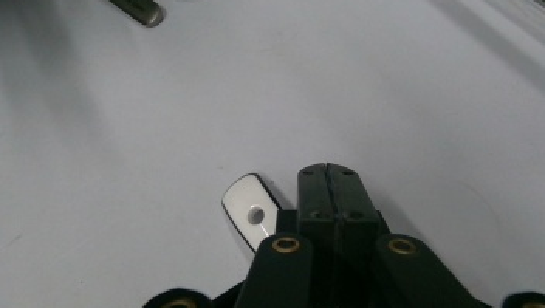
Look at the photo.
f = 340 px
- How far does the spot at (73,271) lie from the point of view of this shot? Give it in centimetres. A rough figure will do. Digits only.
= 13
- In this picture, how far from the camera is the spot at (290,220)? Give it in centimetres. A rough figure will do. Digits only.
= 8
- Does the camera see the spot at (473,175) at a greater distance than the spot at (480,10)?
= no
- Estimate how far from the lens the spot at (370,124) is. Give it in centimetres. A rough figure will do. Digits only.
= 13
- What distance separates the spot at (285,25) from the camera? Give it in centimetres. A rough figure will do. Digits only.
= 16
